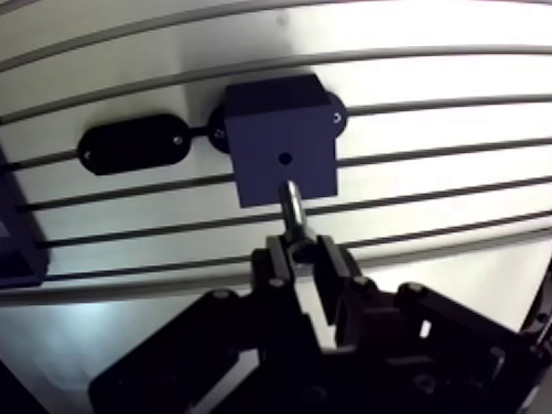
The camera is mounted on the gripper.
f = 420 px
From the camera, how far is the slotted worktop?
(a) 54.8 cm
(b) 31.4 cm
Answer: (b)
The black oval holder width?
(a) 2.0 cm
(b) 4.2 cm
(c) 8.9 cm
Answer: (b)
Which one is more distant from the lens: the metal bolt or the dark blue block?
(a) the dark blue block
(b) the metal bolt
Answer: (a)
How far into the scene is the black oval holder, counting from the camera?
(a) 17.9 cm
(b) 70.0 cm
(c) 35.4 cm
Answer: (c)
